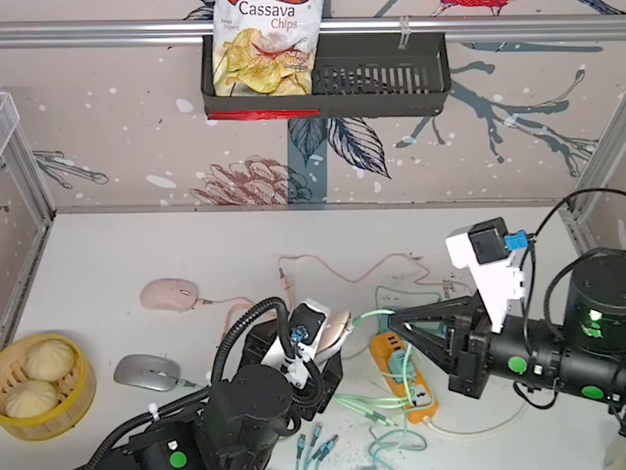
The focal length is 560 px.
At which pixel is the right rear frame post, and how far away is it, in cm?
(604, 150), 114.3 cm
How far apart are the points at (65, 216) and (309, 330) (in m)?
0.866
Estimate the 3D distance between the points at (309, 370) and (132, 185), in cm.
81.7
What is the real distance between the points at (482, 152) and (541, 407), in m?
0.775
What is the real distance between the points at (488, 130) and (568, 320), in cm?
79.3
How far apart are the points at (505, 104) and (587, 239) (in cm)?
37.7
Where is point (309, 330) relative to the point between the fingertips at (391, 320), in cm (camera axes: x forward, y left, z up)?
0.1, 8.1, -1.1
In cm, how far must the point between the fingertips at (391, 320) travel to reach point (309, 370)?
9.5
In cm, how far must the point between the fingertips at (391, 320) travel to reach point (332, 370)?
10.0
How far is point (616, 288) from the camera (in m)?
0.408
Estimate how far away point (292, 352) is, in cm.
55.0
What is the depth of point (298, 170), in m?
1.213
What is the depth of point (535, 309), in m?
1.061
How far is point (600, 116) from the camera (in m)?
1.108
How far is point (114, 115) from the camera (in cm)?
109.6
